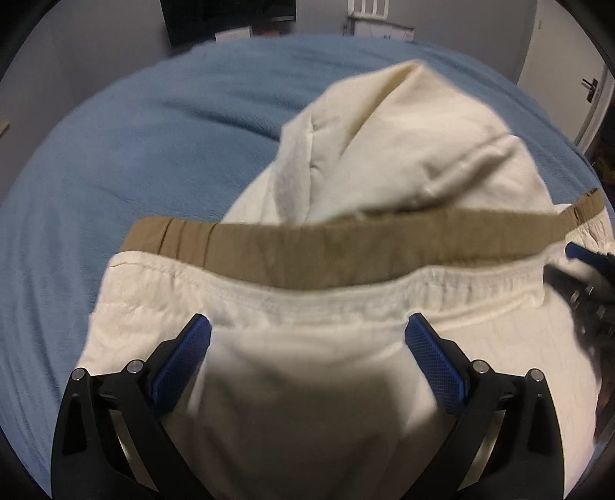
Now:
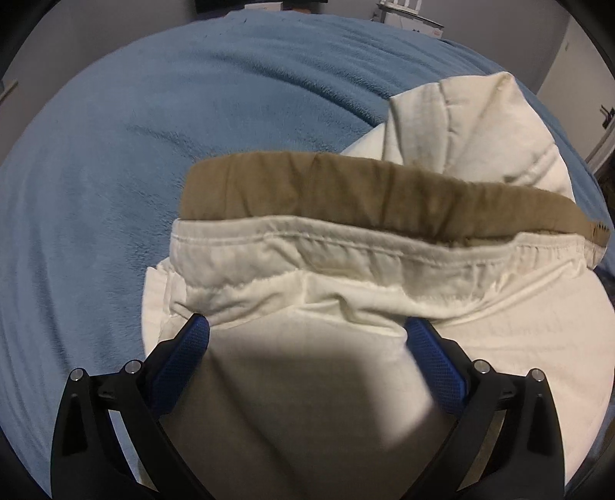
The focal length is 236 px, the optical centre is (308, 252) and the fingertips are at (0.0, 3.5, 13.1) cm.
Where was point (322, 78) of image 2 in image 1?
[253, 111]
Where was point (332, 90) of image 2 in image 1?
[261, 123]
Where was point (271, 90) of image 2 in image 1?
[205, 134]
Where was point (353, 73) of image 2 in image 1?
[288, 98]
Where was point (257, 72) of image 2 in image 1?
[197, 117]
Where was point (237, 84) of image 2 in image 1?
[178, 132]
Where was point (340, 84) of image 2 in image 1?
[270, 114]
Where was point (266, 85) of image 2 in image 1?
[202, 129]
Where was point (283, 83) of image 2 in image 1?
[217, 124]
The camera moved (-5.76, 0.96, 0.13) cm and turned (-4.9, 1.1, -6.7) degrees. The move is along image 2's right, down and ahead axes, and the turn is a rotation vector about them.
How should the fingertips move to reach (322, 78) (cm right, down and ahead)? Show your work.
In image 1: (253, 111)
Lens distortion: too large to triangulate
Estimated depth ~ 20.3 cm
Right of the camera ~ 1.5 cm
Down from the camera ~ -18.8 cm
From the fingertips = (right, down, depth) - fingertips = (1.5, -18.8, 20.3) - (0.0, 3.5, 13.1) = (1.5, -22.3, 7.2) cm
Would the fingertips close on that exact spot? no
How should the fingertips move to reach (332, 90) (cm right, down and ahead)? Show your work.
In image 1: (261, 123)
Lens distortion: too large to triangulate
Estimated depth ~ 19.5 cm
Right of the camera ~ 2.5 cm
Down from the camera ~ -16.2 cm
From the fingertips = (right, down, depth) - fingertips = (2.5, -16.2, 19.5) - (0.0, 3.5, 13.1) = (2.5, -19.7, 6.4) cm
Would the fingertips close on that exact spot? no
